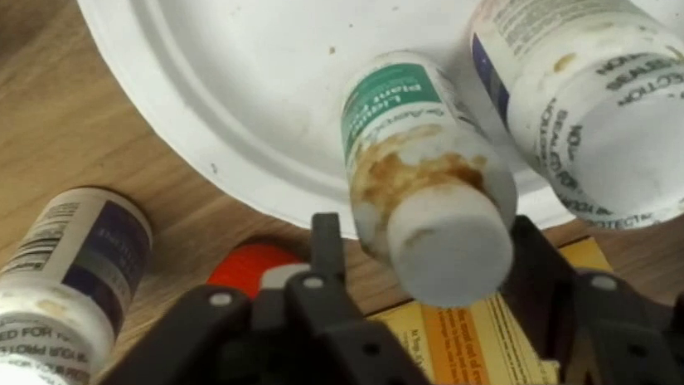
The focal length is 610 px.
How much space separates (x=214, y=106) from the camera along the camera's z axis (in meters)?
0.198

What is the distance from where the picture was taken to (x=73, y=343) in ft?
0.621

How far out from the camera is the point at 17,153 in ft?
0.760

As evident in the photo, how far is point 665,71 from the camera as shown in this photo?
0.127m

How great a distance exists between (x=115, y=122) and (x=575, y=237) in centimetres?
19.0

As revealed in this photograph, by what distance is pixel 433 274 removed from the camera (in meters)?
0.137

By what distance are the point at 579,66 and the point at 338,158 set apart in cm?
9.6

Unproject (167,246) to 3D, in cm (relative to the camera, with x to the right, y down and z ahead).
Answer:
(-7.5, 2.3, 25.8)

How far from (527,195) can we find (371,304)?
90mm

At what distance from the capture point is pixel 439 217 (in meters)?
0.131

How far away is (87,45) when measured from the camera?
0.679 feet

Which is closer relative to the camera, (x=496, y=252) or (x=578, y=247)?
(x=496, y=252)

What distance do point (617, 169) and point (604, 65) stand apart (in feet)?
0.074

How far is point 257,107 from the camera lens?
0.659 ft

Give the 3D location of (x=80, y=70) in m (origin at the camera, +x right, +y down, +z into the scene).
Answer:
(-0.094, -0.044, 0.213)

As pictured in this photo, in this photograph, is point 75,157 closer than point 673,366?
No

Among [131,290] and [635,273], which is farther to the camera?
[635,273]
